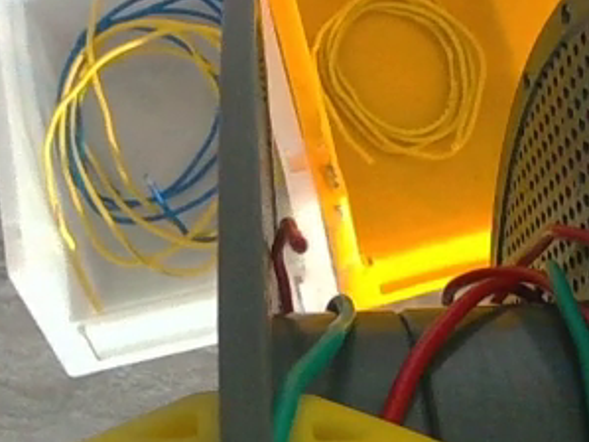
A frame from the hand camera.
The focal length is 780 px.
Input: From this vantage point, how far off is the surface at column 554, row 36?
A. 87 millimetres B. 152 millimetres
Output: B.
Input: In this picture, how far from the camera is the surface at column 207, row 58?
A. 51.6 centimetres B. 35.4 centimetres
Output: B.
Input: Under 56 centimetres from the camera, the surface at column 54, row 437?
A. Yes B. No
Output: A.
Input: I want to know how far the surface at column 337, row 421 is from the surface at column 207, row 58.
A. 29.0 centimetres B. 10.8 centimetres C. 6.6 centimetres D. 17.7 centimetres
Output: A.
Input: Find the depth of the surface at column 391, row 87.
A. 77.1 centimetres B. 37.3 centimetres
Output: B.
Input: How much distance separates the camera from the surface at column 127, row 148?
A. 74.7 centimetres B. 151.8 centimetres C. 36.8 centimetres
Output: C.
